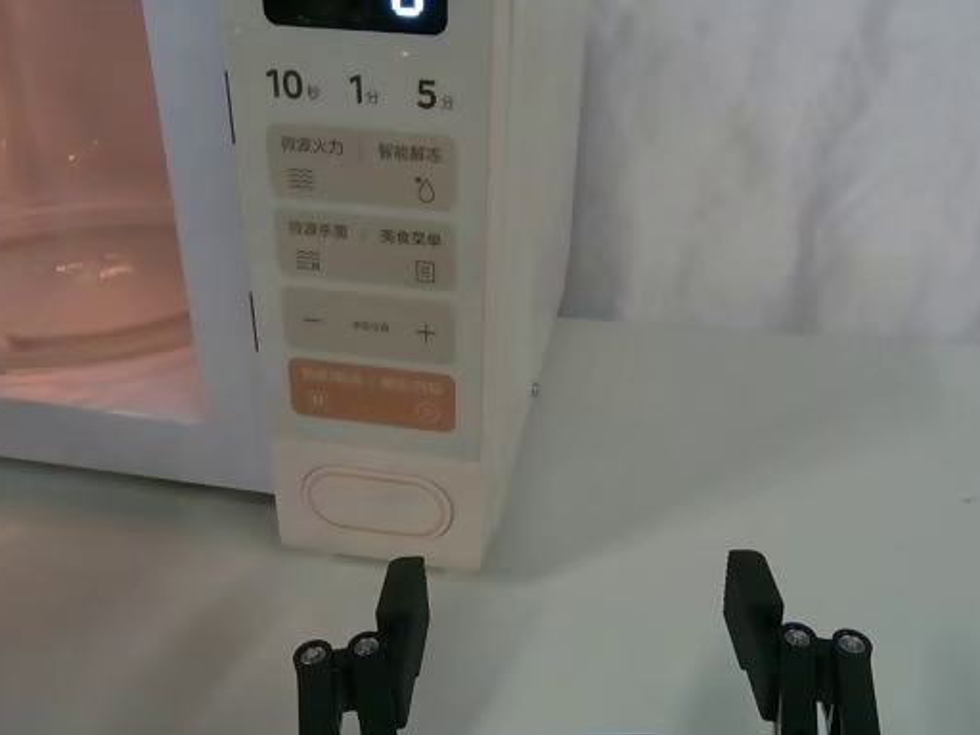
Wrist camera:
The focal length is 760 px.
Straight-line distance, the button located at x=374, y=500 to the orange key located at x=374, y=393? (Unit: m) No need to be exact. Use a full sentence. Measured in 3D, the distance from the button located at x=374, y=500 to the orange key located at x=374, y=393 is 0.05 metres.
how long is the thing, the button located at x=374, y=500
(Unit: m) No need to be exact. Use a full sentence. At its longest, the button located at x=374, y=500 measures roughly 0.06 metres.
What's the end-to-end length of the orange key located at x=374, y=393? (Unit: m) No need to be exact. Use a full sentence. Lengthwise, the orange key located at x=374, y=393 comes in at around 0.06 metres.
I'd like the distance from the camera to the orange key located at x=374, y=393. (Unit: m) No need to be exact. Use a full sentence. The depth of the orange key located at x=374, y=393 is 0.26 metres.
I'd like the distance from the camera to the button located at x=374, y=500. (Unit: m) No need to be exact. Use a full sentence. From the lens, the button located at x=374, y=500 is about 0.28 metres away.
